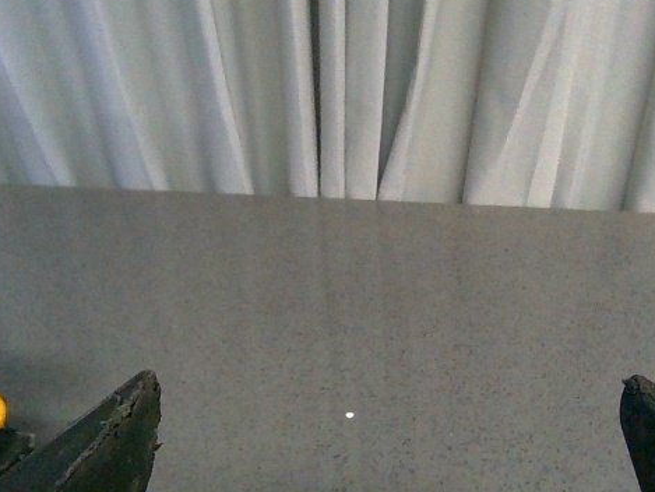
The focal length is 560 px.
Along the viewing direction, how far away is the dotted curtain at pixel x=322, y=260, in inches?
dotted curtain not found
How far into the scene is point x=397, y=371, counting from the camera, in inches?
about 16.8 inches
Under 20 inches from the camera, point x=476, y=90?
no
